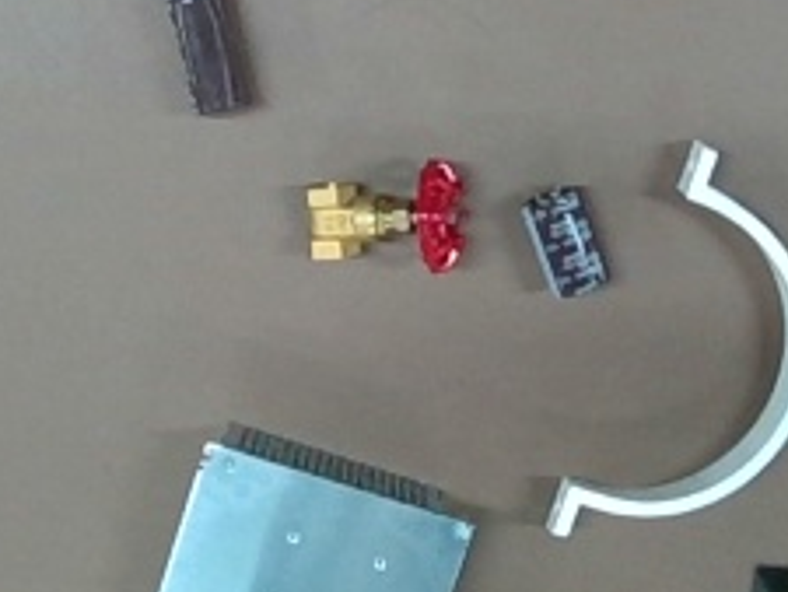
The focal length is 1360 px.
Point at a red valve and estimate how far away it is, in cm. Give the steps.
Position in the image: (436, 183)
Edges: (439, 159), (439, 271)
Size in pixels = 271 − 159 = 112 px
Real size ≈ 5.1 cm
Depth = focal length × real size ÷ size in pixels = 1360 × 5.1 ÷ 112 = 61.9 cm
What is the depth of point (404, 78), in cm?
64.9
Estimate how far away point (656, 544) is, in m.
0.670
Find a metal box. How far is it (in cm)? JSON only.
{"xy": [320, 565], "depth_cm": 62.8}
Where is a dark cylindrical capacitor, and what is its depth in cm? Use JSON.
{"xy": [201, 5], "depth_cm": 62.0}
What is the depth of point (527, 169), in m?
0.654
